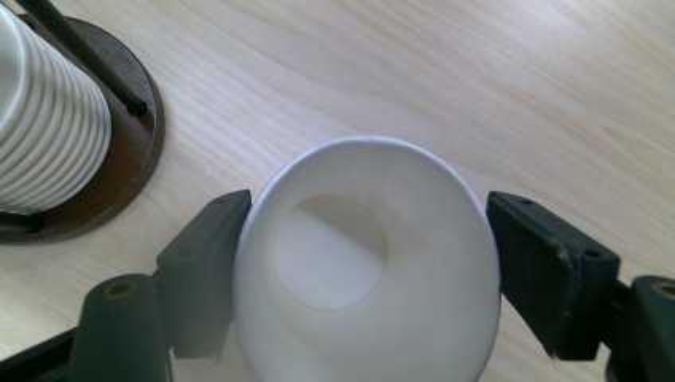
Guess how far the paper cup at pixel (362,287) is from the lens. In camera coordinates, the paper cup at pixel (362,287) has a depth of 159 mm.
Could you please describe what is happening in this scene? A dark gripper is holding a plain white cup between its two jaws above a light wood-grain surface. In the upper left corner, a stack of white cups rests in a holder with a round, dark brown base.
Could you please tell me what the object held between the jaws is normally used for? Holding drinks
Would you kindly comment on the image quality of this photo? Slightly soft and grainy
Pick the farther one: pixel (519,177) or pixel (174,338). In this photo, of pixel (519,177) and pixel (174,338), the more distant one is pixel (519,177).
